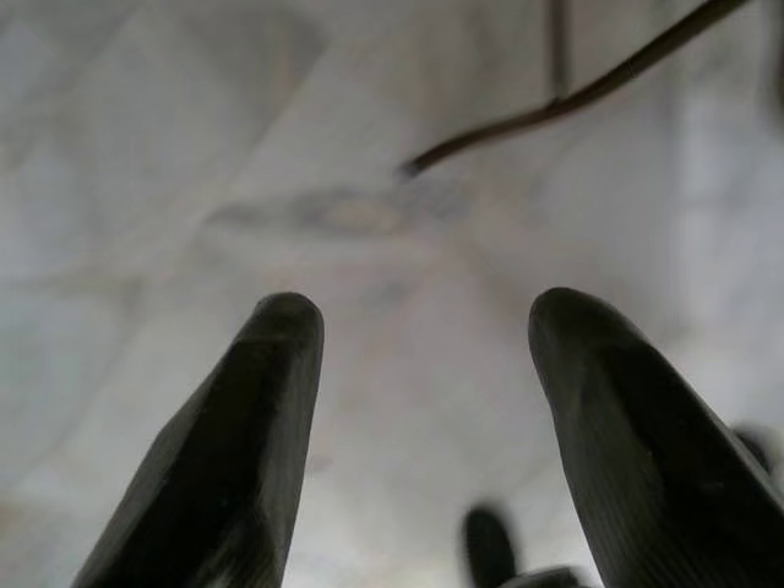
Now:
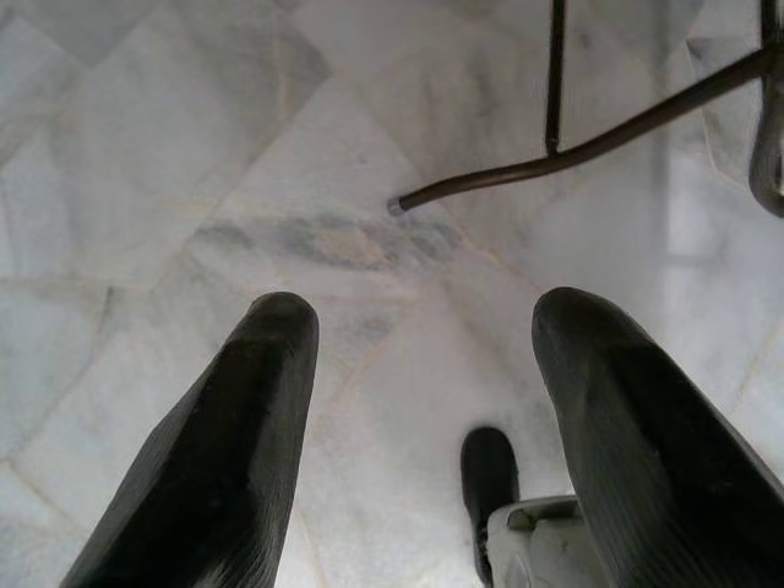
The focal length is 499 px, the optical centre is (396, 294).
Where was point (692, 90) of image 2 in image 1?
[707, 5]
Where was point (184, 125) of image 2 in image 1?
[184, 113]
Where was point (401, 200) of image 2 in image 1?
[410, 164]
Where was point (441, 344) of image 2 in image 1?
[464, 306]
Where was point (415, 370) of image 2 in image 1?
[441, 334]
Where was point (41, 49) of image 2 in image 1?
[32, 52]
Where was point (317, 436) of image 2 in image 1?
[348, 408]
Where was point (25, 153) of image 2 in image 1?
[28, 157]
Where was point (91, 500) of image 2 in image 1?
hidden
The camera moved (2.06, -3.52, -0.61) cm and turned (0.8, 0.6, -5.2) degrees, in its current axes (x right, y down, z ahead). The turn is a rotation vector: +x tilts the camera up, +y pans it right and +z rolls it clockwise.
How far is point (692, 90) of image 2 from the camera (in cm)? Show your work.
Same point in image 1: (707, 5)
Lens distortion: small
Corrected for the turn = (707, 5) rotated by (-0.8, -0.6, 5.2) degrees = (722, 45)
Shift in y = 45 - 90 = -45 px
Pixels from centre = 45 - 294 = -249 px
Depth = (focal length * move down - pixels from centre * move ahead) / shift = (499 * (-3.52) - (-249) * (-0.61)) / (-45) = (-1756.48 - 151.89) / (-45) = -1908.37 / (-45) = 42.4 cm
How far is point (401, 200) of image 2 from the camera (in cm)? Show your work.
Same point in image 1: (410, 164)
Lens distortion: small
Corrected for the turn = (410, 164) rotated by (-0.8, -0.6, 5.2) degrees = (416, 173)
Shift in y = 173 - 200 = -27 px
Pixels from centre = 173 - 294 = -121 px
Depth = (focal length * move down - pixels from centre * move ahead) / shift = (499 * (-3.52) - (-121) * (-0.61)) / (-27) = (-1756.48 - 73.81) / (-27) = -1830.29 / (-27) = 67.8 cm
